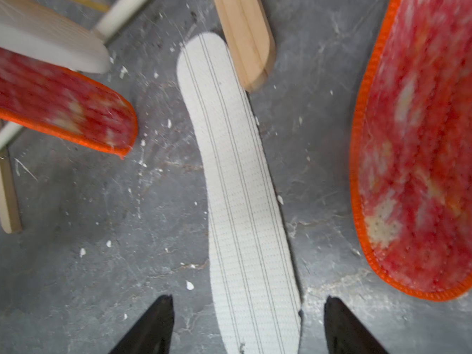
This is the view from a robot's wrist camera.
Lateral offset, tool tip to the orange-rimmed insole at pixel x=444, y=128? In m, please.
Approximately 0.098 metres right.
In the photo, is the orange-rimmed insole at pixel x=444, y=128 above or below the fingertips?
The orange-rimmed insole at pixel x=444, y=128 appears above the fingertips in the photo.
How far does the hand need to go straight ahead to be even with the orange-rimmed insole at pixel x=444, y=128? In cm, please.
About 5.7 centimetres.
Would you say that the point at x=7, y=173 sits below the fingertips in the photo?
No.
